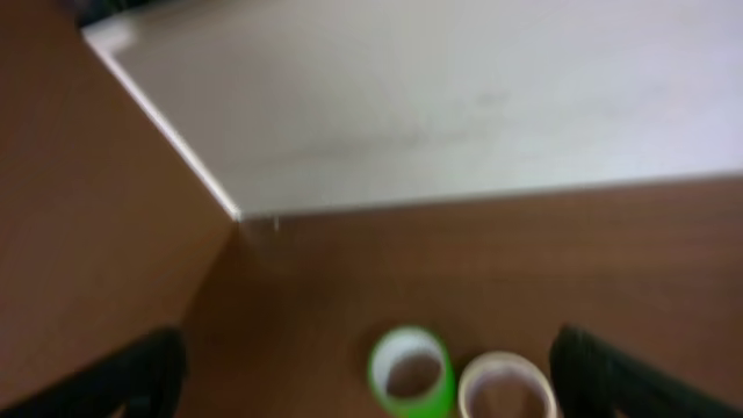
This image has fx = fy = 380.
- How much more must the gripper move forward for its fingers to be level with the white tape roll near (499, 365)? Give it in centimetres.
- 22.0 cm
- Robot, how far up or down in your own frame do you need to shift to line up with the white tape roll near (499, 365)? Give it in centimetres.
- down by 25.7 cm
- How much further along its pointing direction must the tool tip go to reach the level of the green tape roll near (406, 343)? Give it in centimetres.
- 25.9 cm
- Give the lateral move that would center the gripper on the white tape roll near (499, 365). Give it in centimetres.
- right by 13.9 cm
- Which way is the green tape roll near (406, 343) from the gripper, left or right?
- right
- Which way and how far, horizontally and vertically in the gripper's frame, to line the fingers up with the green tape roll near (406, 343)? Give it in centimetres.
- right by 4.2 cm and down by 26.4 cm
